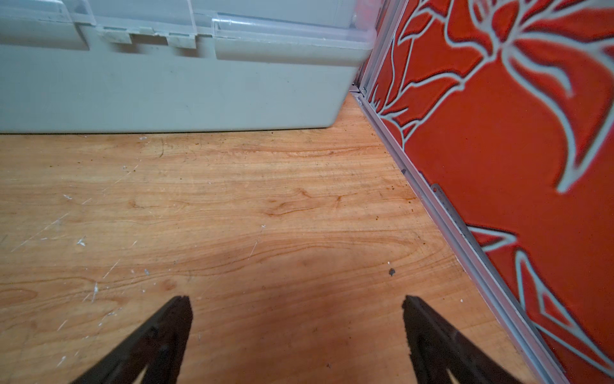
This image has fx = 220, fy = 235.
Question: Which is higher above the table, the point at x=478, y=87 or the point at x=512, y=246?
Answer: point at x=478, y=87

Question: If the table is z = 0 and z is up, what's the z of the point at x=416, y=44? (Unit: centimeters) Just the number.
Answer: 9

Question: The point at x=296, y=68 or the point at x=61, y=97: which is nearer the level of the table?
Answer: point at x=61, y=97

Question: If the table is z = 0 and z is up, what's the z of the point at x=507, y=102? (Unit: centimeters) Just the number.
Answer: 10

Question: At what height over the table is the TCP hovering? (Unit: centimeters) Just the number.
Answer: 8

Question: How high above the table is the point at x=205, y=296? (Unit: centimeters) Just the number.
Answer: 0

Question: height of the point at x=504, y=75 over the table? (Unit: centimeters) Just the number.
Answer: 12

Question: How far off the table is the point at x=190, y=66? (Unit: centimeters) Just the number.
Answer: 8

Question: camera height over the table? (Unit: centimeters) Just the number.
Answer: 18

